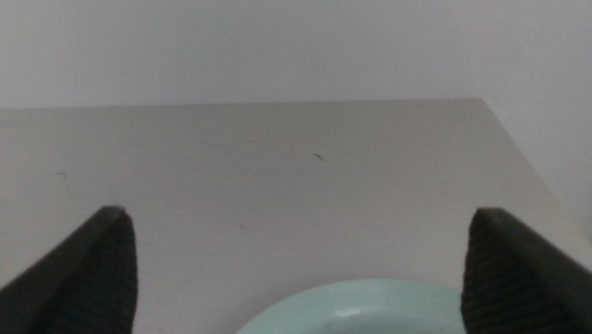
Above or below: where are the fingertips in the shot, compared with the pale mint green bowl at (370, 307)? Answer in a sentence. In the shot, the fingertips are above the pale mint green bowl at (370, 307).
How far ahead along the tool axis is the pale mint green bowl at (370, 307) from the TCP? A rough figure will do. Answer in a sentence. Measured along the approach axis, the fingertips are short of the pale mint green bowl at (370, 307) by 20 centimetres.
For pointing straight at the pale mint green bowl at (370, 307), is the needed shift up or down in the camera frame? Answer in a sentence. In the camera picture, the jaws need to travel toward the pale mint green bowl at (370, 307) by going down.
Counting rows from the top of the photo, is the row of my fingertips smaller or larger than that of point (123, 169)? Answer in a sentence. The row number is larger for the fingertips.
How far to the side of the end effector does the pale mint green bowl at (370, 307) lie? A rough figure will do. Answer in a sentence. The left/right displacement of the pale mint green bowl at (370, 307) relative to the tool tip is 5 centimetres right.
